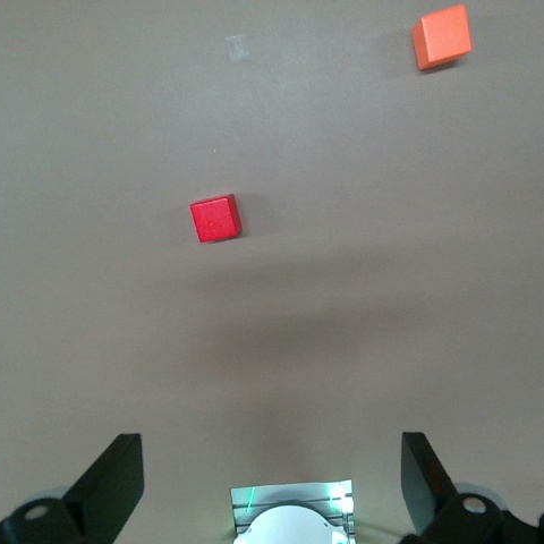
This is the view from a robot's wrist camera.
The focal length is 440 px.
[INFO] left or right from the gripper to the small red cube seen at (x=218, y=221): left
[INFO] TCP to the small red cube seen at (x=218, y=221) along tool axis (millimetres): 392
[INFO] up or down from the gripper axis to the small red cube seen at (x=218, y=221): up
